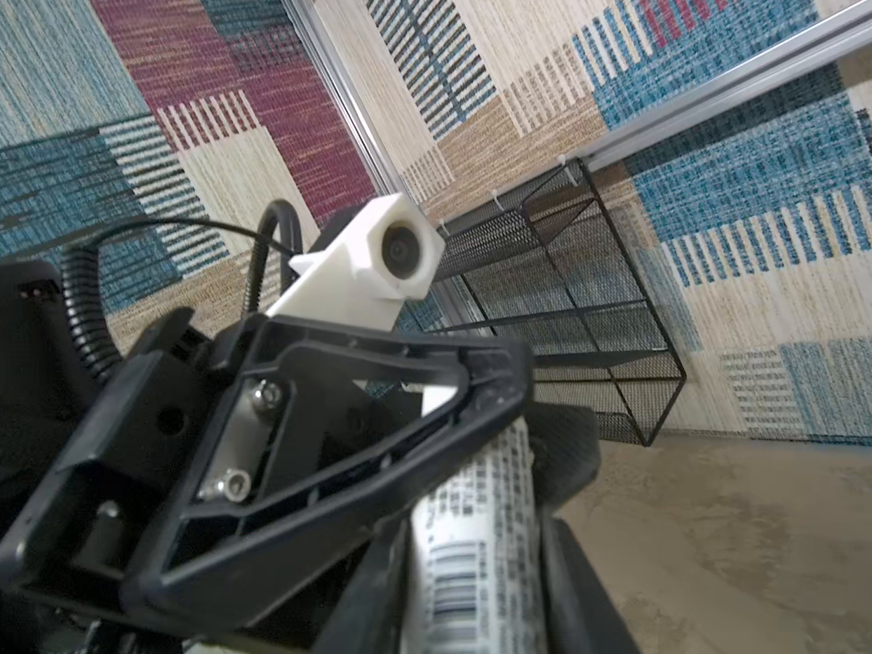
**Question:** What's the lateral misalignment of the white cylindrical barcode-labelled tube at (482, 561) relative to the jaws?
**Answer:** 0.2 cm right

